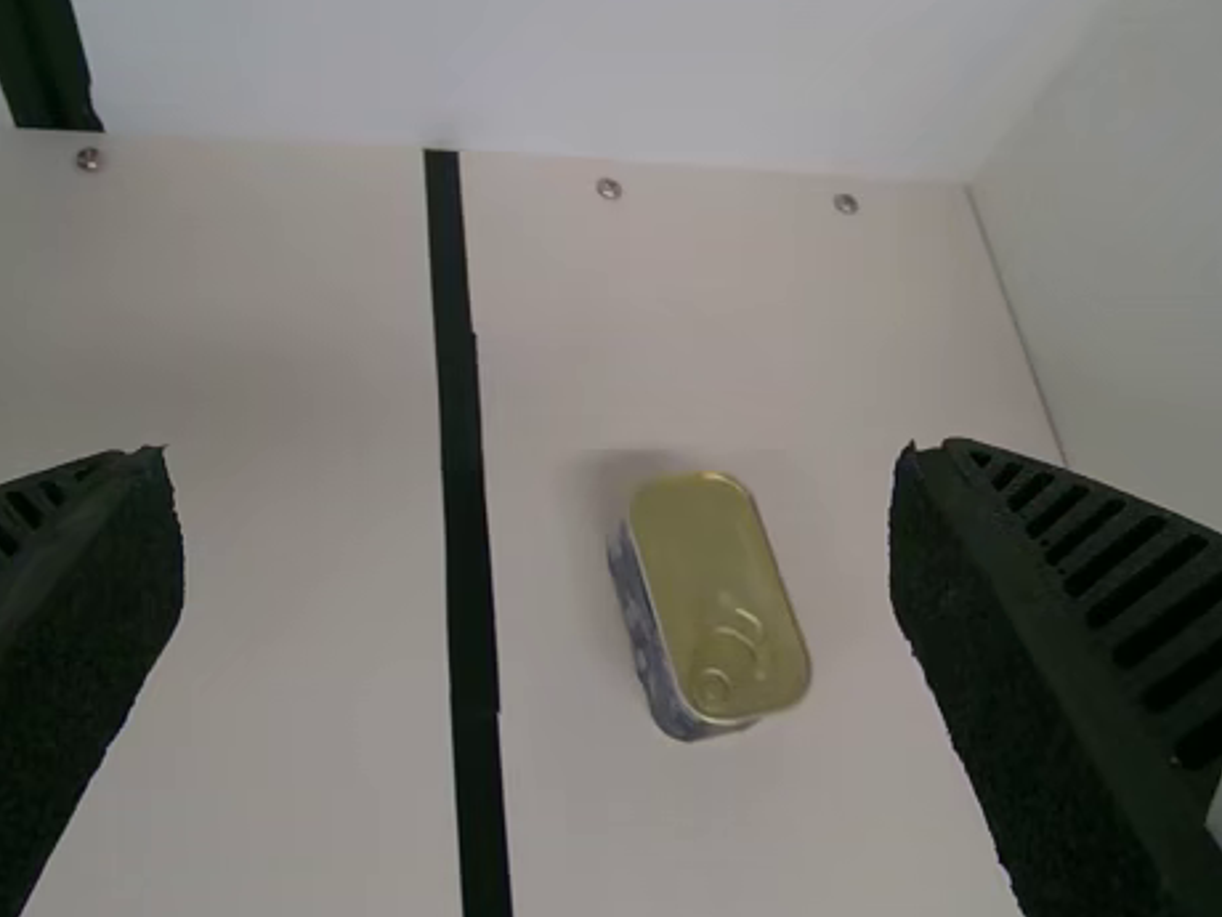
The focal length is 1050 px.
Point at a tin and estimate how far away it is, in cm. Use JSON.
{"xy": [721, 588], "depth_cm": 41.0}
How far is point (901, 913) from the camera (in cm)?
40.9
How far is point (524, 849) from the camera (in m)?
0.39
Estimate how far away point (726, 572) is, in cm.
41.4
